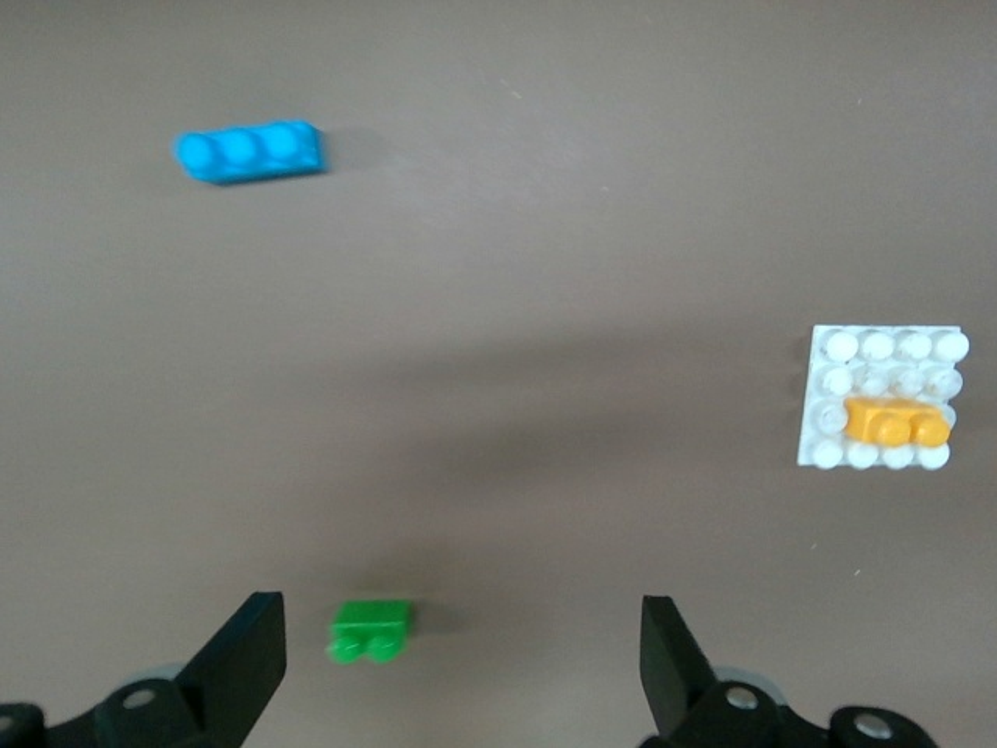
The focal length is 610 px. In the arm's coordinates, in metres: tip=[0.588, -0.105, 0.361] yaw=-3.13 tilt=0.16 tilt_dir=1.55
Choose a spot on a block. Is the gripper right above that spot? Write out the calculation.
Block: at (278, 148)
Going straight down, the gripper lands at: (493, 349)
Gap right in the picture ≈ -0.153 m
Gap up in the picture ≈ 0.160 m
Picture right, in the arm's axes = (cos(yaw), sin(yaw)) = (cos(-3.13), sin(-3.13)) = (-1.000, -0.012)
Picture up, in the arm's axes = (-sin(yaw), cos(yaw)) = (0.012, -1.000)
Move = gap right * picture right + gap up * picture up = -0.153 * (-1.000, -0.012) + 0.160 * (0.012, -1.000) = (0.155, -0.158) m
Target = tip + move = (0.588, -0.105) + (0.155, -0.158) = (0.743, -0.263) m
Distance to move = sqrt(0.155^2 + (-0.158)^2) = 0.221 m
Lined up (within 0.02 m)? 0.221 >= 0.02, so no
